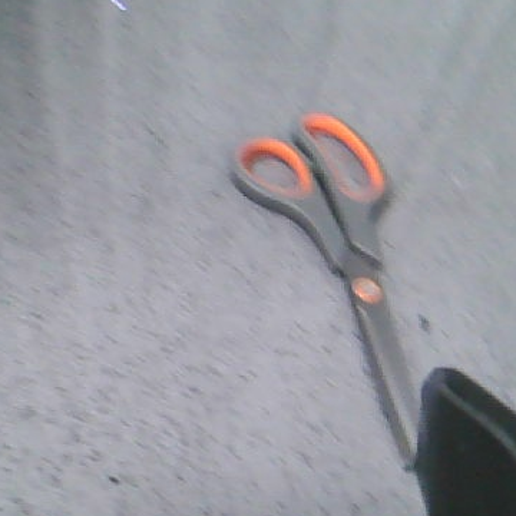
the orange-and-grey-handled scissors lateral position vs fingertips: Right: 3 in.
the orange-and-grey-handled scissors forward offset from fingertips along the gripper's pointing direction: 9 in.
